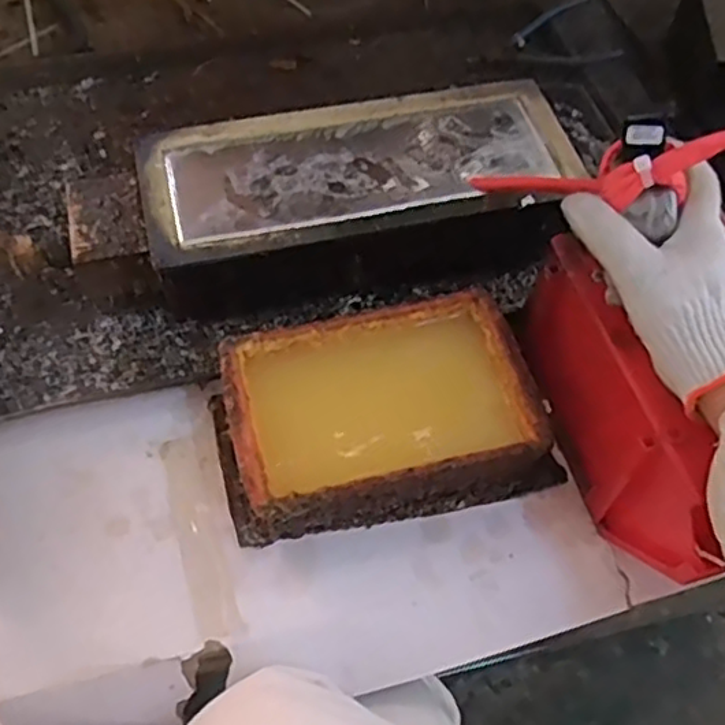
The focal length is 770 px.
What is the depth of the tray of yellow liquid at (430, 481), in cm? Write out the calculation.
Endpoints: (216, 449), (535, 386)
Physical size: about 22.6 cm
Size in the image = sqrt((535 - 216)^2 + (449 - 386)^2) = 325 px
Distance from the camera = focal length * physical size / size in the image = 770 * 22.6 / 325 = 53.5 cm
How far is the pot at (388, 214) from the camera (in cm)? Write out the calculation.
Endpoints: (147, 234), (584, 166)
Physical size: about 36.1 cm
Size in the image = sqrt((584 - 147)^2 + (234 - 166)^2) = 442 px
Distance from the camera = focal length * physical size / size in the image = 770 * 36.1 / 442 = 62.9 cm
